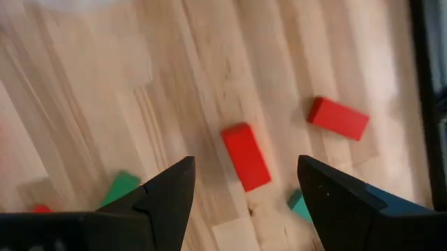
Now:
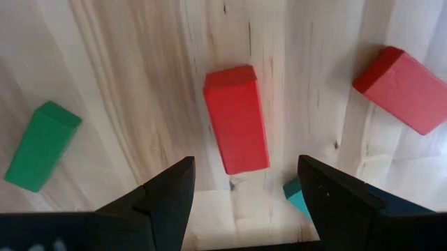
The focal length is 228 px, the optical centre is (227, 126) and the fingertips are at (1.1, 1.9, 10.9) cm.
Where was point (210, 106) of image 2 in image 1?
[228, 147]
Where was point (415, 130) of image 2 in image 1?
[351, 137]
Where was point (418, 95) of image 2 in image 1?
[342, 117]
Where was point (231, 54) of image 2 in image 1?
[232, 120]
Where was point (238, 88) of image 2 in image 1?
[243, 133]
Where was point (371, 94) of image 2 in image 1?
[317, 122]
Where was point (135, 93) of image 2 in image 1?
[177, 154]
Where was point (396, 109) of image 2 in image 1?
[334, 128]
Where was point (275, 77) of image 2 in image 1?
[260, 126]
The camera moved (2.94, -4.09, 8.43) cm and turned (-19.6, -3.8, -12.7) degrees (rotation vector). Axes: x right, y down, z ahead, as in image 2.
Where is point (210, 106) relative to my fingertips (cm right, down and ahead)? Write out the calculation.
In image 1: (228, 147)
Lens distortion: small
Without the rotation = (228, 147) rotated by (19.6, 3.8, 12.7) degrees = (247, 70)
Disparity in x = 247 - 210 = 37 px
Pixels from centre = 247 - 227 = 20 px
Depth = (focal length · move right - pixels from centre · move ahead) / disparity = (228 · 2.94 - 20 · 8.43) / 37 = (670.32 - 168.6) / 37 = 501.72 / 37 = 13.6 cm
Right of the camera = (x - centre x) · depth / focal length = (210 - 227) · 13.6 / 228 = -1.0 cm
Down from the camera = (y - centre y) · depth / focal length = (106 - 126) · 13.6 / 228 = -1.2 cm
Offset = (right, down, depth) - fingertips = (-1.0, -1.2, 13.6) - (1.1, 1.9, 10.9) = (-2.1, -3.1, 2.7) cm
Is that point where the fingertips would close? no
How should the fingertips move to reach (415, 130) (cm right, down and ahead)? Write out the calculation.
In image 1: (351, 137)
Lens distortion: small
Without the rotation = (351, 137) rotated by (19.6, 3.8, 12.7) degrees = (377, 88)
Disparity in y = 88 - 130 = -42 px
Pixels from centre = 88 - 126 = -38 px
Depth = (focal length · move down - pixels from centre · move ahead) / disparity = (228 · (-4.09) - (-38) · 8.43) / (-42) = (-932.52 - (-320.34)) / (-42) = -612.18 / (-42) = 14.6 cm
Right of the camera ≈ 12.2 cm
Down from the camera ≈ 0.2 cm
Offset = (right, down, depth) - fingertips = (12.2, 0.2, 14.6) - (1.1, 1.9, 10.9) = (11.1, -1.7, 3.7) cm
Is that point where the fingertips would close? no
